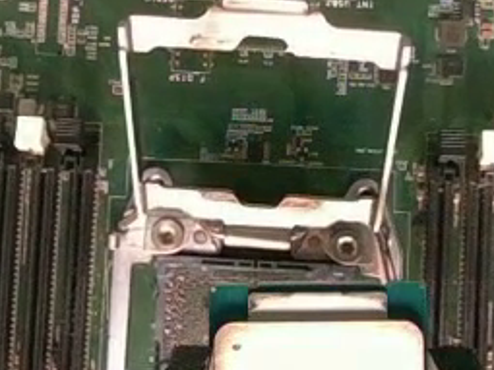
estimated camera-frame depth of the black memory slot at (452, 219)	0.200 m
